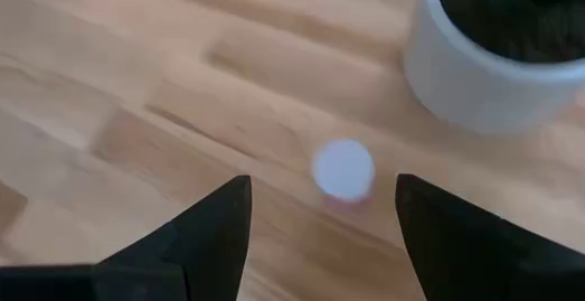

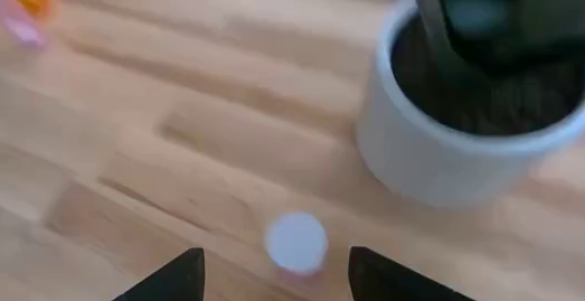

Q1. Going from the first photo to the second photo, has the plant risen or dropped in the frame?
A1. Dropped.

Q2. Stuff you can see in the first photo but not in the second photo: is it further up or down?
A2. Down.

